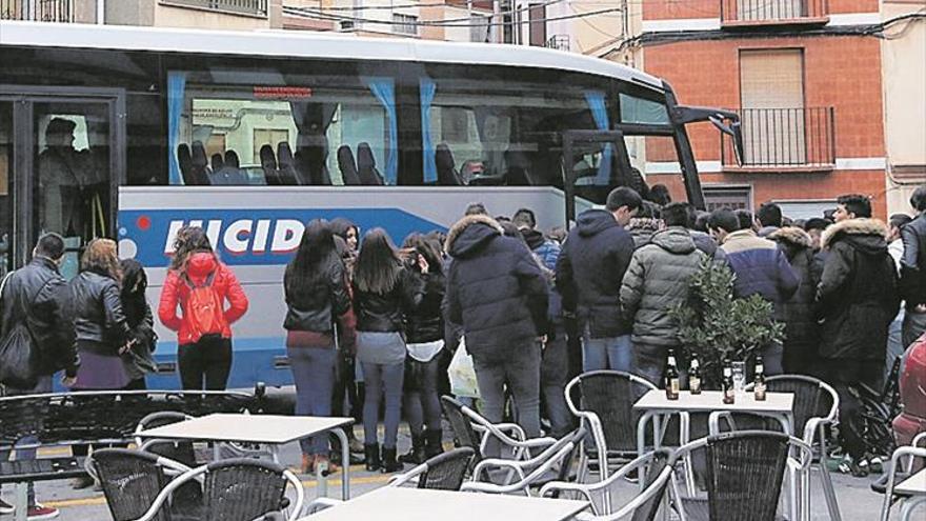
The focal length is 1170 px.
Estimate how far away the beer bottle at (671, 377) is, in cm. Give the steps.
Endpoints: (669, 349), (674, 399)
Physical span ≈ 28.9 cm
Apparent span = √((674 − 669)² + (399 − 349)²) = 50 px
Depth = focal length × physical span ÷ apparent span = 1170 × 28.9 ÷ 50 = 676.3 cm
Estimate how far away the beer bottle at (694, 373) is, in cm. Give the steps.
Endpoints: (695, 357), (694, 394)
Physical span ≈ 21.6 cm
Apparent span = √((695 − 694)² + (394 − 357)²) = 37 px
Depth = focal length × physical span ÷ apparent span = 1170 × 21.6 ÷ 37 = 683.0 cm
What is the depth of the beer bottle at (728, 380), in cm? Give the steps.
Endpoints: (728, 362), (728, 404)
Physical span ≈ 23.7 cm
Apparent span = 404 − 362 = 42 px
Depth = focal length × physical span ÷ apparent span = 1170 × 23.7 ÷ 42 = 660.2 cm
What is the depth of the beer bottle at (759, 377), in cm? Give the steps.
Endpoints: (759, 358), (759, 401)
Physical span ≈ 24.1 cm
Apparent span = 401 − 358 = 43 px
Depth = focal length × physical span ÷ apparent span = 1170 × 24.1 ÷ 43 = 655.7 cm
